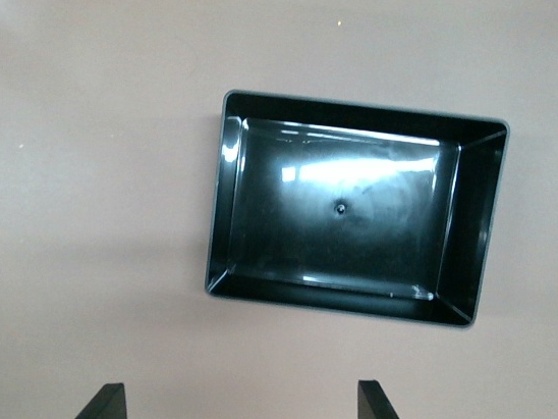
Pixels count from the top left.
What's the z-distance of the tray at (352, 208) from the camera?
544 mm

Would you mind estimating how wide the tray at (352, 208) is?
341 mm

